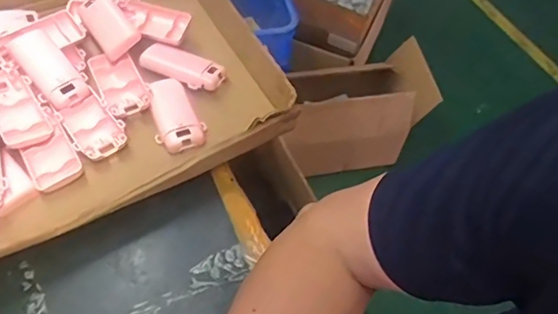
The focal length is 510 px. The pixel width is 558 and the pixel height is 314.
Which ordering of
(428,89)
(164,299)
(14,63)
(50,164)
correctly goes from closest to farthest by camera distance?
(164,299), (50,164), (14,63), (428,89)

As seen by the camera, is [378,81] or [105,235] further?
[378,81]

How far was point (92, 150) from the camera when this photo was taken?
1.653ft

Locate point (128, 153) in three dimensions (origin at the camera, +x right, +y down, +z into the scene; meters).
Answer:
(-0.151, -0.004, 0.515)

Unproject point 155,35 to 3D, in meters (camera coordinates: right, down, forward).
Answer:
(-0.146, -0.143, 0.606)

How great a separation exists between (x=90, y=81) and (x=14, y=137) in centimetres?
9.8

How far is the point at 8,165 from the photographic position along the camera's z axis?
490 millimetres

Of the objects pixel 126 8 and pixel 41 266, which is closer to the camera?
pixel 41 266

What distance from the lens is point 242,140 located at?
496 millimetres

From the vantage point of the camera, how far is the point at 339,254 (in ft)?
1.275

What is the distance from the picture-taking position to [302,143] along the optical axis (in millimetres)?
1379

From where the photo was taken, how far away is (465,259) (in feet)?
0.986

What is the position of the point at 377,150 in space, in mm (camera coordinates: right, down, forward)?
(262, -16, 1363)

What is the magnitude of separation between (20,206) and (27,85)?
0.133 metres

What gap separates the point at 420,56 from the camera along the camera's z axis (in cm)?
128.7

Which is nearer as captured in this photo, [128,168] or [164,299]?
[164,299]

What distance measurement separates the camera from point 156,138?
52.6 cm

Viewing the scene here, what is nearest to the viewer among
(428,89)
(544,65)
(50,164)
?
(50,164)

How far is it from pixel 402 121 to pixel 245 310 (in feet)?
3.168

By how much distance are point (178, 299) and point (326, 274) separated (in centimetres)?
14.0

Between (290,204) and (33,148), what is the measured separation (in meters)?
0.640

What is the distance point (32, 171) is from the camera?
485 millimetres

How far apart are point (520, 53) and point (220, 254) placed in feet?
5.213
